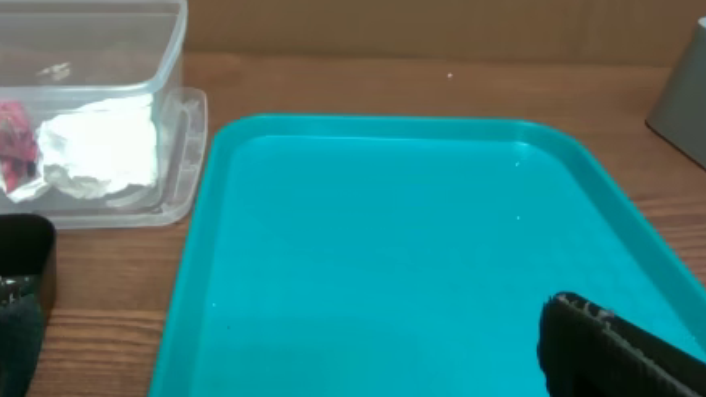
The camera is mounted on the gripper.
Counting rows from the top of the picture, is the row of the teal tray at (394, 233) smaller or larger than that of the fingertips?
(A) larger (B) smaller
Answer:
B
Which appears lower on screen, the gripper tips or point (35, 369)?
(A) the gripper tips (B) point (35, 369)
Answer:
B
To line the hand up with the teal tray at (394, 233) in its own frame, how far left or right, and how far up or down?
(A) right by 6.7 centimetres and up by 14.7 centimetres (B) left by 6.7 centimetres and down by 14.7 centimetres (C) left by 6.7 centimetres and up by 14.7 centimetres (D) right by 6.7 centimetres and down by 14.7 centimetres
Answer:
D
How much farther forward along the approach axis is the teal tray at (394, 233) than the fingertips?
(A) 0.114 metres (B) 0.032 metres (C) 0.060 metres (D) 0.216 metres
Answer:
D
